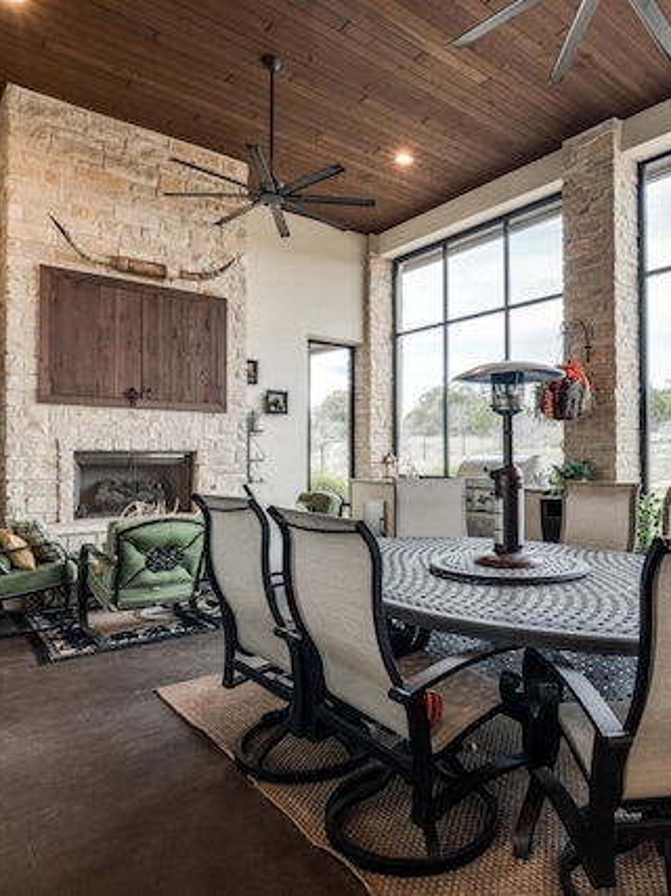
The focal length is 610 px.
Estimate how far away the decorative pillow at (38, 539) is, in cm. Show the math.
Edge pixels: (24, 520), (56, 561)
True size ≈ 35.4 cm
Size in pixels = √((56 − 24)² + (561 − 520)²) = 52 px
Depth = focal length × true size / size in pixels = 610 × 35.4 / 52 = 415.3 cm
